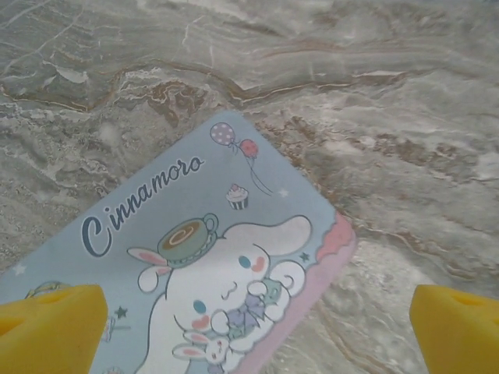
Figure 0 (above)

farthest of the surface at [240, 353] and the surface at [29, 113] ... the surface at [29, 113]
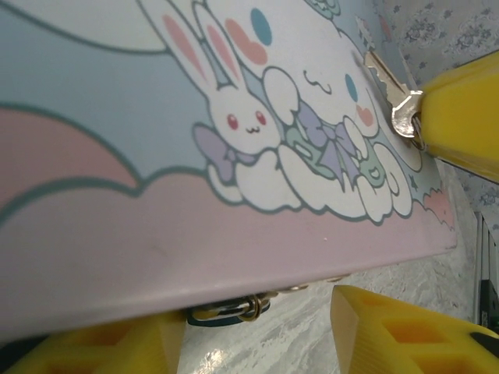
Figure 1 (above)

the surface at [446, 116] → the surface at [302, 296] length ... 10.7 centimetres
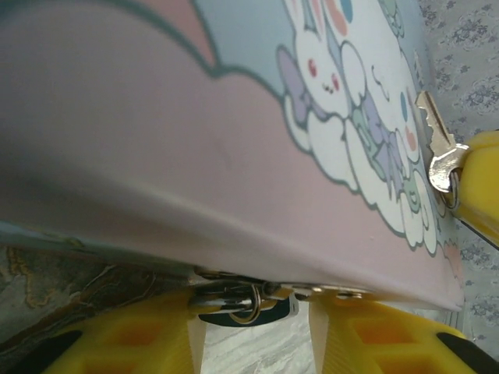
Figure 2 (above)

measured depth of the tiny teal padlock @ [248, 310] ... 8.4 centimetres
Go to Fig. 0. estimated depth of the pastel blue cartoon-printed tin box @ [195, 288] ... 16.9 centimetres
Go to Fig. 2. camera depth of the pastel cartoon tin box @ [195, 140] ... 3.7 centimetres
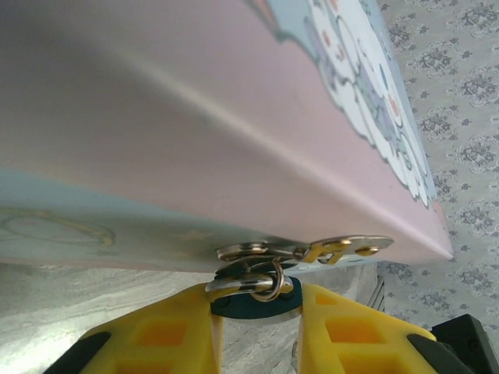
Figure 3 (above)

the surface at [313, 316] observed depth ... 7.0 centimetres
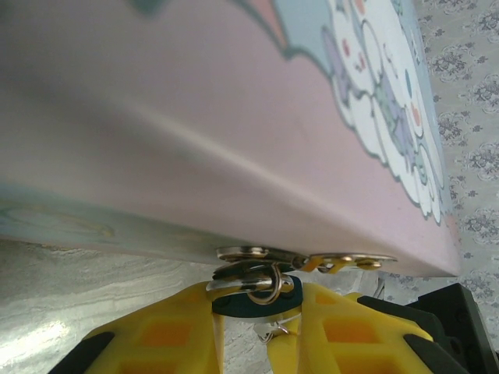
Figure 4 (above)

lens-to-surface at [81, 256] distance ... 11.0 centimetres
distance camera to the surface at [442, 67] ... 54.9 centimetres
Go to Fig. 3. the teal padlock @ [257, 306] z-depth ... 8.3 centimetres
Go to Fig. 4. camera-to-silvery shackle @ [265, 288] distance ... 7.7 centimetres
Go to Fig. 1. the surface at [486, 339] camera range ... 6.1 centimetres
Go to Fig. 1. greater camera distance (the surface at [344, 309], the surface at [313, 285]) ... the surface at [313, 285]
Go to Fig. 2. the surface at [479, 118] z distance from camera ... 54.5 centimetres
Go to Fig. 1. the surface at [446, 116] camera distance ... 8.7 centimetres
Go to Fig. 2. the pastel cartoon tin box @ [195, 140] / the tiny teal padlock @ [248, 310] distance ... 6.2 centimetres
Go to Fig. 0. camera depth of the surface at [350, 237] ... 19.5 centimetres
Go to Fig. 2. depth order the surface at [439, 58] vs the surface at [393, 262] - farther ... the surface at [439, 58]
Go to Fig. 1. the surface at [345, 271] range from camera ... 6.3 centimetres
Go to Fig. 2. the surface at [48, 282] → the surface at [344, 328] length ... 7.1 centimetres
